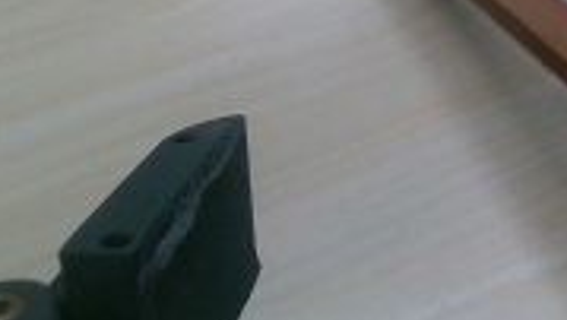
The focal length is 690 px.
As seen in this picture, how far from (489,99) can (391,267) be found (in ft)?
0.23

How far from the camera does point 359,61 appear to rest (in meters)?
0.24

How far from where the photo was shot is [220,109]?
227mm

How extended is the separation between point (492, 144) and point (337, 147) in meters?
0.05

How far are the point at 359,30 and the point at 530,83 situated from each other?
6.4 centimetres

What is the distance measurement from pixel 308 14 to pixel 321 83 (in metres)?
0.03

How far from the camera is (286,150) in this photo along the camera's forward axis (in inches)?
8.57

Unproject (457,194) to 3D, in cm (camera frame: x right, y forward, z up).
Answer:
(5.4, 20.6, -1.1)

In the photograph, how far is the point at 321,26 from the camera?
0.24 metres

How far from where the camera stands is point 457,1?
0.819 feet

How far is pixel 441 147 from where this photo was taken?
0.21 meters

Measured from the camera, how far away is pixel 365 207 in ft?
0.67

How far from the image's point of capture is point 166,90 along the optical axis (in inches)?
9.14

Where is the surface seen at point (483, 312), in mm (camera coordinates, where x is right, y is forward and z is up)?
(55, 187, -42)

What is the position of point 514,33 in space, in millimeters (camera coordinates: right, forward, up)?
(70, 198, 38)

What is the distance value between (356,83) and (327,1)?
0.130 ft

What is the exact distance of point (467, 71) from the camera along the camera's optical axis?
0.760 ft

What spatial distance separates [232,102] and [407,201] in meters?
0.07
